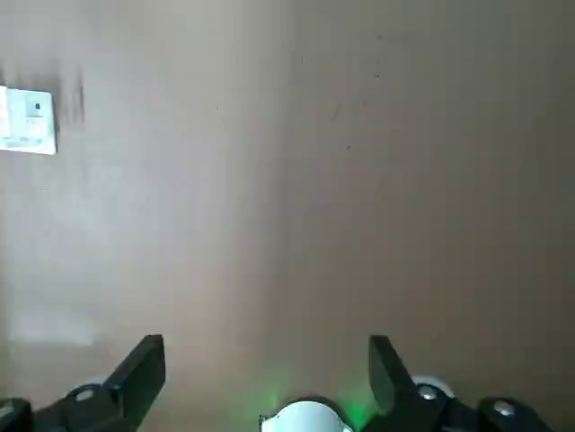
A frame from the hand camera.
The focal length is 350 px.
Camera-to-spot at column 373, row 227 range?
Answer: The spot at column 373, row 227 appears at a camera distance of 60.4 cm.
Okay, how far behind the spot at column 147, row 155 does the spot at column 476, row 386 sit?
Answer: From the viewpoint, the spot at column 476, row 386 is farther than the spot at column 147, row 155 by approximately 9.3 cm.
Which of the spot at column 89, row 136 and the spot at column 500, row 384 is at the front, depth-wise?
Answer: Comparing how far the spot at column 89, row 136 and the spot at column 500, row 384 are from the camera, the nearer is the spot at column 89, row 136.
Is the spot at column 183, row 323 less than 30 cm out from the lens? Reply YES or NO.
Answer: NO
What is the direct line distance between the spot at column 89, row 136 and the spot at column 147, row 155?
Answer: The spot at column 89, row 136 and the spot at column 147, row 155 are 10.2 cm apart.
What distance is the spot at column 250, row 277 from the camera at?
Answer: The camera's distance to the spot at column 250, row 277 comes out to 63.6 cm.
